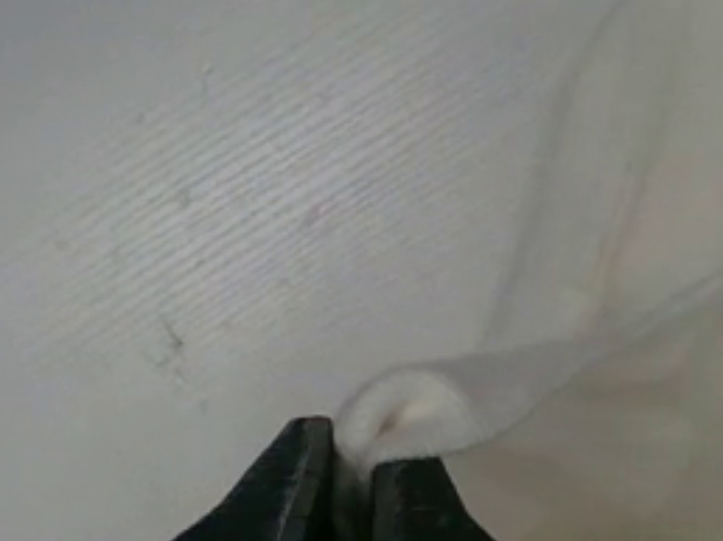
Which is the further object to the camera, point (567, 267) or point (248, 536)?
point (567, 267)

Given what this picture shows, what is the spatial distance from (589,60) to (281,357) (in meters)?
0.133

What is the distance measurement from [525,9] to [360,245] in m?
0.089

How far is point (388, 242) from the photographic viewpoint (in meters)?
0.347

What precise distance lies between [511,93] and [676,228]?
0.214 ft

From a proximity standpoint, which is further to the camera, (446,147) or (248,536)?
(446,147)

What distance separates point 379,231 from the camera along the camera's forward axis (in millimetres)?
347

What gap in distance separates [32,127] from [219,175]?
0.066 meters

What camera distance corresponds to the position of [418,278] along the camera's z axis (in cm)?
34.5

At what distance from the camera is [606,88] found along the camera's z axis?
1.103 feet

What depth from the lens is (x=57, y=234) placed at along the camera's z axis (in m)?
0.364

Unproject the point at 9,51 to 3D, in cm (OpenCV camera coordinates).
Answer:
(-11.6, -7.2, 36.8)

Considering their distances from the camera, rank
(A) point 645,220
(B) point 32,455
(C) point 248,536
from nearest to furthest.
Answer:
(C) point 248,536 < (A) point 645,220 < (B) point 32,455

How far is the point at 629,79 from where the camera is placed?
0.335 metres

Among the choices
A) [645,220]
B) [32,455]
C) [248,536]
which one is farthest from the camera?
[32,455]

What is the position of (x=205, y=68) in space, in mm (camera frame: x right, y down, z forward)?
(-50, -65, 357)

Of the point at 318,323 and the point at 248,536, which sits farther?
the point at 318,323

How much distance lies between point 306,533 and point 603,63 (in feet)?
0.854

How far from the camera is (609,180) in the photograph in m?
0.335

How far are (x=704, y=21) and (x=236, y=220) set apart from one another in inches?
6.19

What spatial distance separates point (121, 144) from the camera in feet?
1.184

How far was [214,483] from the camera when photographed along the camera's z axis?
354 mm

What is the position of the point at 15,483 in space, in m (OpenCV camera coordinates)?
(-0.115, 0.071, 0.364)
